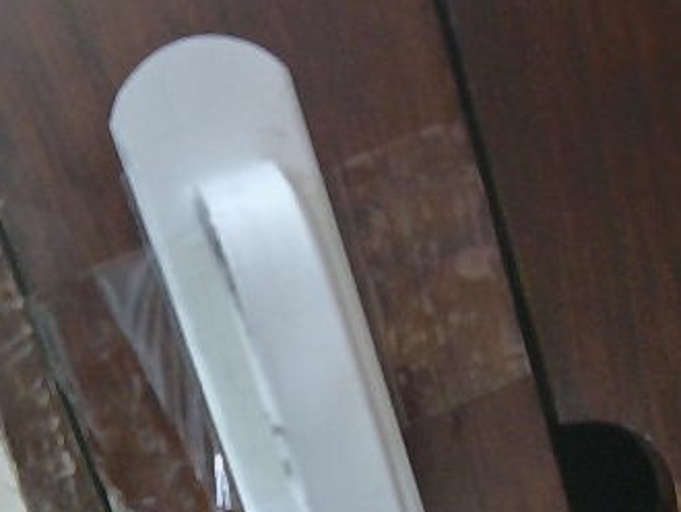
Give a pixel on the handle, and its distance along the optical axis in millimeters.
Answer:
[265,325], 136 millimeters

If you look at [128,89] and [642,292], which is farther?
[642,292]

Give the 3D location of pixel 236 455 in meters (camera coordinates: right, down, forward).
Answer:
(-0.017, 0.033, 0.156)

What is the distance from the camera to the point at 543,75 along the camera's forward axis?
0.17 m

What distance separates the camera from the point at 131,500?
0.16 m

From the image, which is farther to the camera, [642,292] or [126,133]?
[642,292]

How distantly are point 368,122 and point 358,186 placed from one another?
0.01 meters

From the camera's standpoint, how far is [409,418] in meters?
0.17

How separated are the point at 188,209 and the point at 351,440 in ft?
0.15

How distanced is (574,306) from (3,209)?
0.323ft

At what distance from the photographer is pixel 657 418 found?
0.18 metres

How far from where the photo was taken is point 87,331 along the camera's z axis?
0.16 meters

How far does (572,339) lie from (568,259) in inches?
0.57

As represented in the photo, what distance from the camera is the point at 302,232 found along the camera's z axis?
138 millimetres

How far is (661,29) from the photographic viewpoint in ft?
0.56

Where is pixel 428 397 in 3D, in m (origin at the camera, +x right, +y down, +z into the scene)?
(0.015, 0.025, 0.169)

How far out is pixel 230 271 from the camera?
137 millimetres
